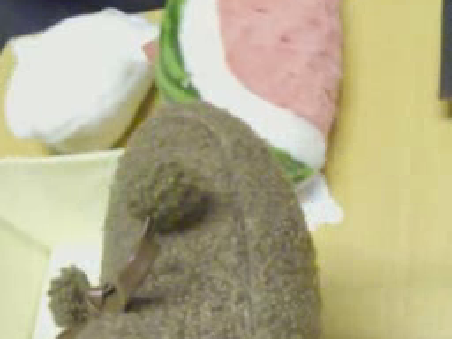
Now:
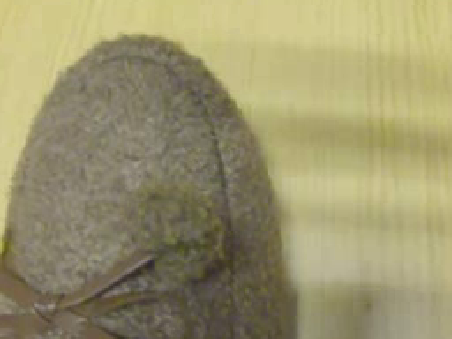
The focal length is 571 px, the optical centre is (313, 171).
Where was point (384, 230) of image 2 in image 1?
out of view
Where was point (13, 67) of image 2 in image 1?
out of view
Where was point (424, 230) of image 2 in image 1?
out of view
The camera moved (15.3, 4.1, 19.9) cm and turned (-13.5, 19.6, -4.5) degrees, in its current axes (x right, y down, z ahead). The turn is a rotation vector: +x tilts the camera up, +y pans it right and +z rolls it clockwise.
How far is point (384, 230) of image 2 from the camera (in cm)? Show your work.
Match in image 1: out of view, so can't triangulate
Depth by eye ≈ 19.5 cm
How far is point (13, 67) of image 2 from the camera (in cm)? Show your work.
Match in image 1: out of view, so can't triangulate
Depth by eye ≈ 21.8 cm
